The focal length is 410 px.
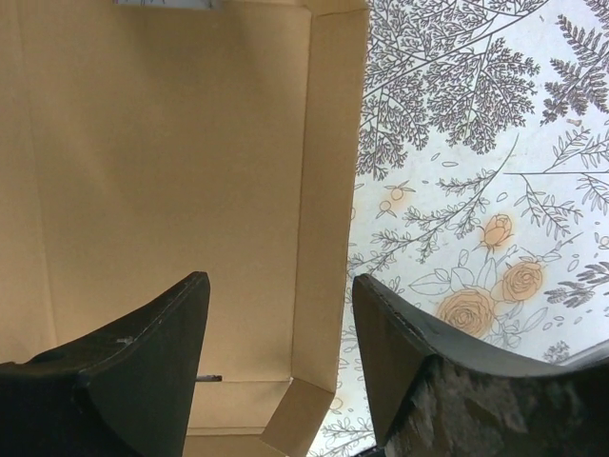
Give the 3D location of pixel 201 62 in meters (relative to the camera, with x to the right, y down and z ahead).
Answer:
(-0.049, -0.079, 0.194)

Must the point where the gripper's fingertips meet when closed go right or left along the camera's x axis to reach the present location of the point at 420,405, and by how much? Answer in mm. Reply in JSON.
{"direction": "right", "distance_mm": 31}

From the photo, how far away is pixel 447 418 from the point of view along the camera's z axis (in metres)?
0.067

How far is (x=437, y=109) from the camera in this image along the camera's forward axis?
0.221 m

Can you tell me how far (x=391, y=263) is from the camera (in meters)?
0.241

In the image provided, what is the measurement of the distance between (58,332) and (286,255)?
133 mm

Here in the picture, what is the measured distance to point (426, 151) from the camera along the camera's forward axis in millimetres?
226

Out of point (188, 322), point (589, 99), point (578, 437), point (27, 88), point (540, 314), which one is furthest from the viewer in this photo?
point (540, 314)

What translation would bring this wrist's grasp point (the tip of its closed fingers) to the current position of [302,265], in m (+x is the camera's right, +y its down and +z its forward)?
(0.007, 0.000, 0.079)

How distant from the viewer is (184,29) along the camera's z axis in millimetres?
189

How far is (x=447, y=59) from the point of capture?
215 millimetres

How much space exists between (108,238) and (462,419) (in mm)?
195

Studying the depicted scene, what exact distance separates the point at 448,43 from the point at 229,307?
181 mm

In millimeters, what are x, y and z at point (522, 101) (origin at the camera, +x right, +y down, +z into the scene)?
(118, -69, 228)

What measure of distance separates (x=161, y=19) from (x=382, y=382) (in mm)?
179

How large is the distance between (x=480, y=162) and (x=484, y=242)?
48 mm

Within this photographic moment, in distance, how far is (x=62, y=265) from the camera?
8.18 inches

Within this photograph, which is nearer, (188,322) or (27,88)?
(188,322)

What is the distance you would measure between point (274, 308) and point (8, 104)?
168 mm

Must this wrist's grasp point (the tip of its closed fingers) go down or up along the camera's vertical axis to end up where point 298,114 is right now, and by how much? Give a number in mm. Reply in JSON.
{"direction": "up", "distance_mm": 77}

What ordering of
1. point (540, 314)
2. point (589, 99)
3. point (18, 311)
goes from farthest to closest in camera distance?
point (540, 314) → point (589, 99) → point (18, 311)

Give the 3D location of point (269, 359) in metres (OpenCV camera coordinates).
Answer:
(-0.021, 0.078, 0.244)

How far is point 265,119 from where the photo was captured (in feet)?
0.675

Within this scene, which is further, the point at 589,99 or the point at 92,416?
the point at 589,99

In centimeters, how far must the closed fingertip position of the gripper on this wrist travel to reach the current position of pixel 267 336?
10.1

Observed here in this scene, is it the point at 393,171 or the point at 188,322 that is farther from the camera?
the point at 393,171

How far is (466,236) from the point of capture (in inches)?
9.63
